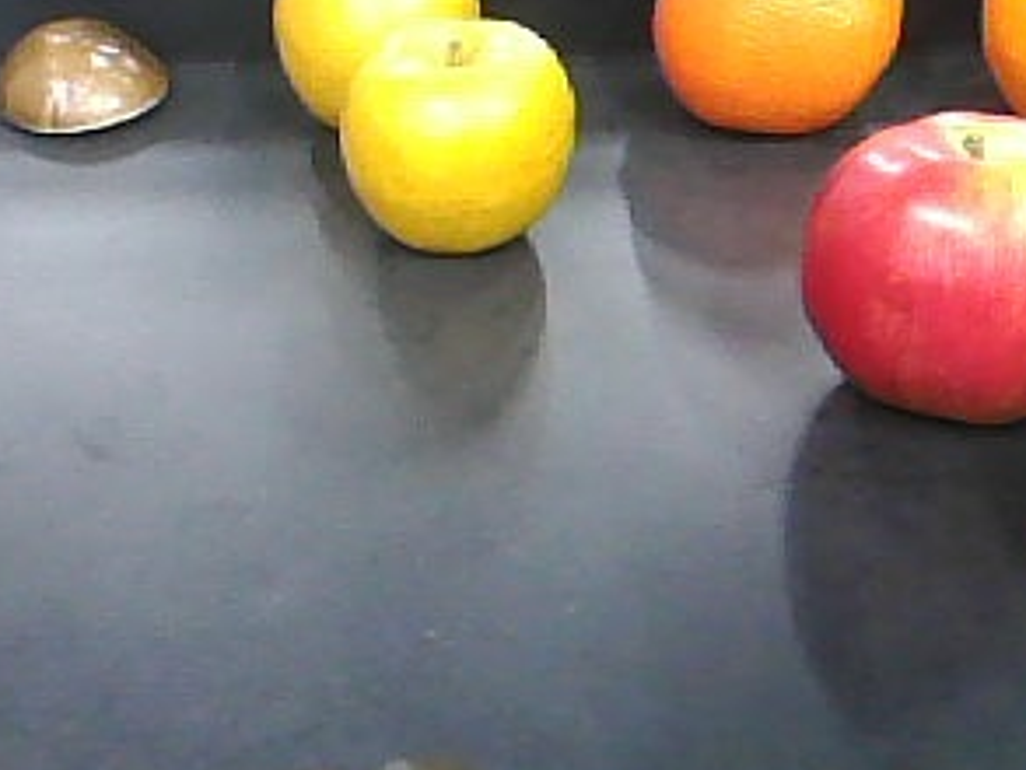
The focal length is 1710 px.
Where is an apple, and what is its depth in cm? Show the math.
Pixel: (978, 246)
Endpoints: (975, 113), (975, 421)
Apparent size = 421 - 113 = 308 px
Real size ≈ 9.1 cm
Distance from the camera = focal length · real size / apparent size = 1710 · 9.1 / 308 = 50.5 cm
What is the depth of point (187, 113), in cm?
73.4
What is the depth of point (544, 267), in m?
0.620
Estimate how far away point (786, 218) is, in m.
0.645
